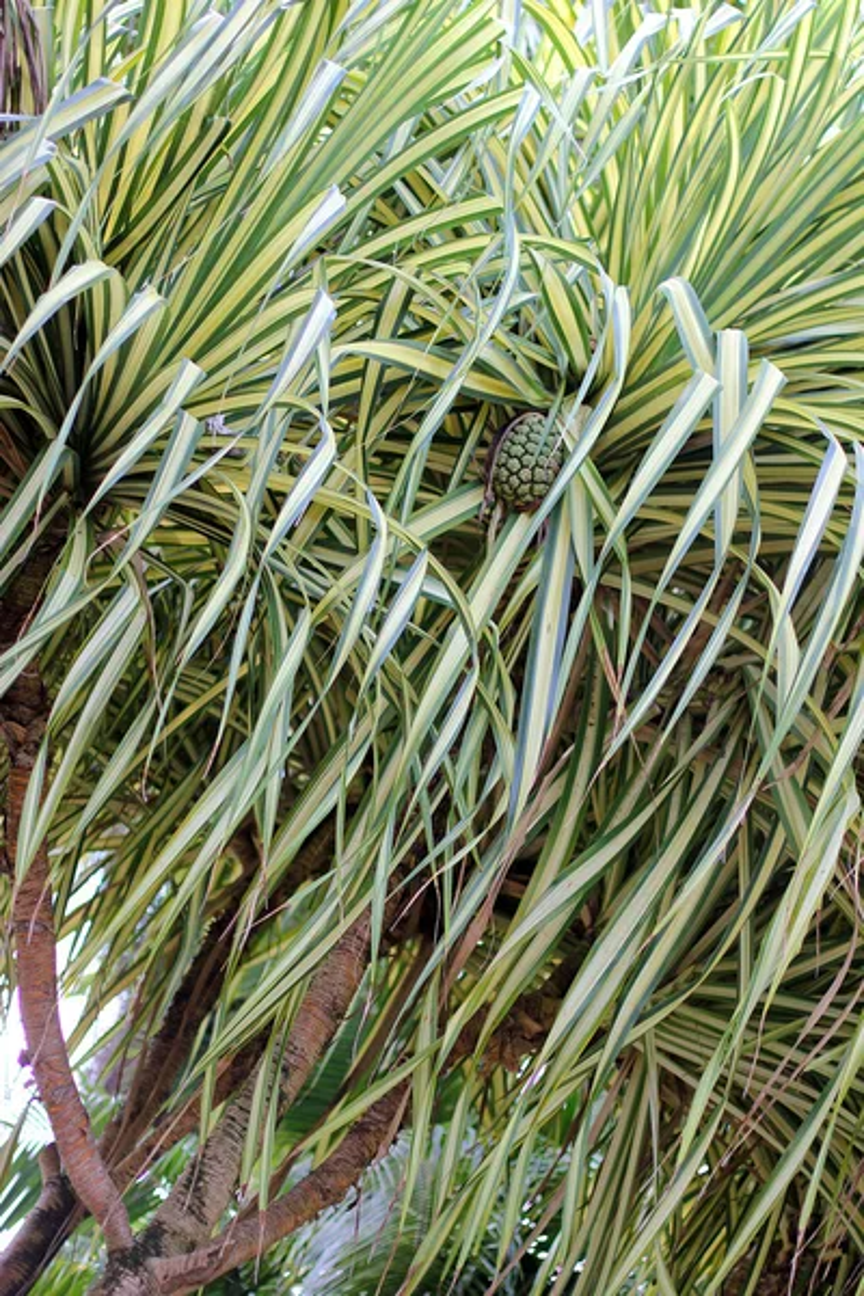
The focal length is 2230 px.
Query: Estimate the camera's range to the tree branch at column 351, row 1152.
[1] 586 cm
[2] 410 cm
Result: 2
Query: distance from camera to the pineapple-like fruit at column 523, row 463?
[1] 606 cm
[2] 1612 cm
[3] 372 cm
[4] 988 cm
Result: 3
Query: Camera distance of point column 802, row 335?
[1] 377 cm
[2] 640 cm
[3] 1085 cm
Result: 1
